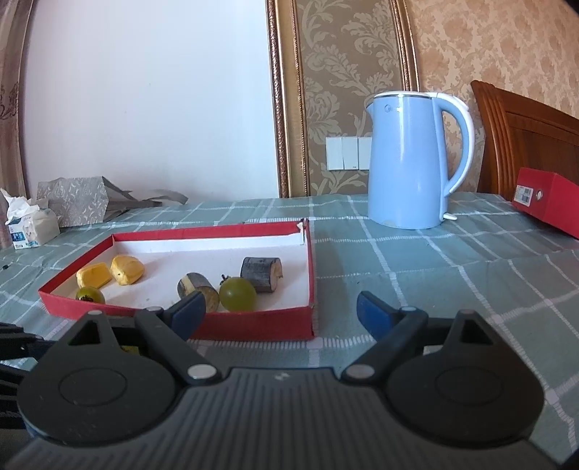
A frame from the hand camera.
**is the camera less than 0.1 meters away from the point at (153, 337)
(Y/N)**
Y.

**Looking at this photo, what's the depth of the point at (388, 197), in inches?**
17.2 inches.

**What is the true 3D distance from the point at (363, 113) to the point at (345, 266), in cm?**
51.8 centimeters.

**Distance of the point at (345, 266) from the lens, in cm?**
32.4 centimeters.

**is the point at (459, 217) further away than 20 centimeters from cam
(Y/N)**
Y.

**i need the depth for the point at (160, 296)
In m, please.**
0.274 meters.

